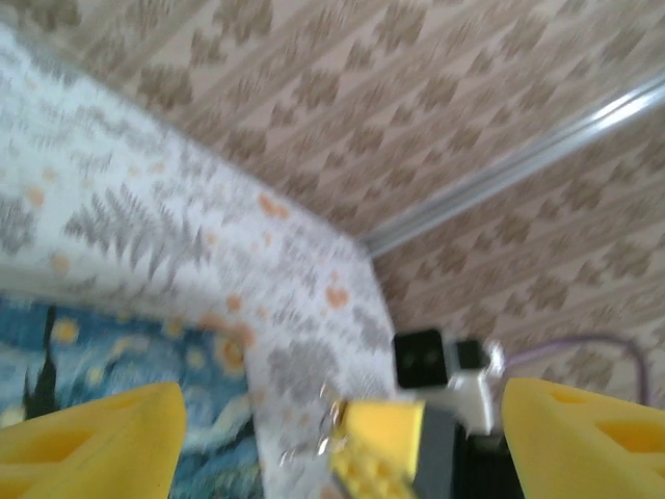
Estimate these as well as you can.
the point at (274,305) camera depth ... 52 centimetres
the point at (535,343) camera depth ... 72 centimetres
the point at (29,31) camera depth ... 40 centimetres
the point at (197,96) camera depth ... 52 centimetres
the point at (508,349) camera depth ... 74 centimetres
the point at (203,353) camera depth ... 28 centimetres
